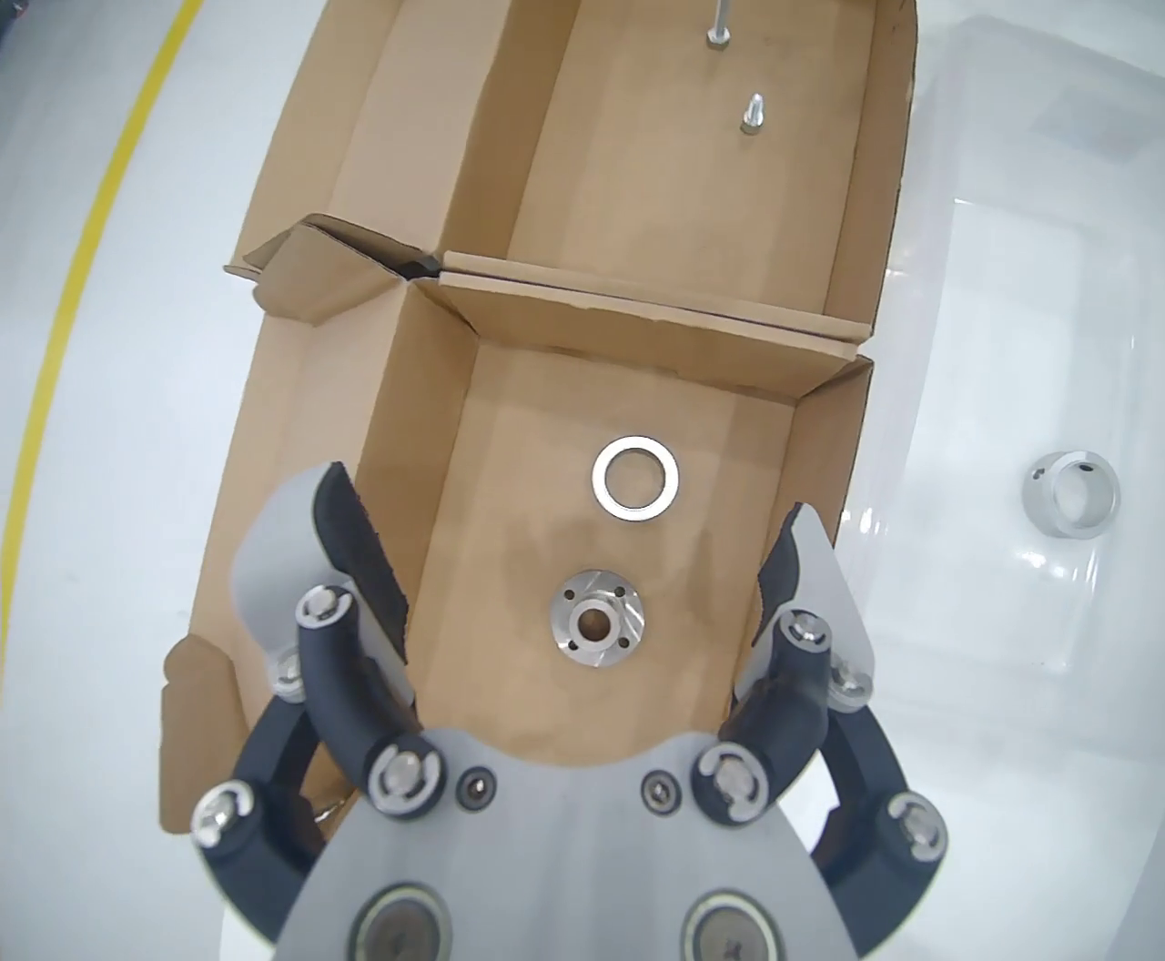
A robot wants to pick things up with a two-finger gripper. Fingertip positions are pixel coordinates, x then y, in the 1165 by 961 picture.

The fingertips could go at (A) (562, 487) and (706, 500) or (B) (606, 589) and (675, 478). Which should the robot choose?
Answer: A

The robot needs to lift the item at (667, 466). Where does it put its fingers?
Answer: [[578, 465], [694, 494]]

